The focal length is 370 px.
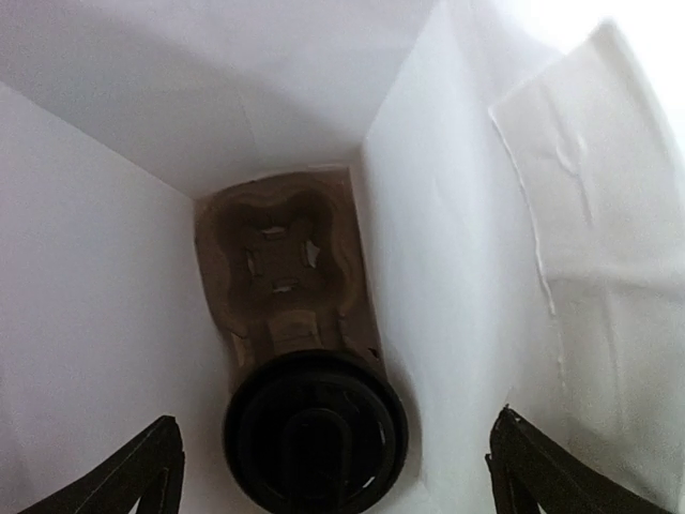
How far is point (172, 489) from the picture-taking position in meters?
0.082

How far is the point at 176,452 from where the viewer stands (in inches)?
3.48

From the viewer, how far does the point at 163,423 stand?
0.085m

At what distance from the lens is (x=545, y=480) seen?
63 mm

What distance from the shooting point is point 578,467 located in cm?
5.9

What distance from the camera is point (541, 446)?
0.228ft

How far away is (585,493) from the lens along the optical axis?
0.050m
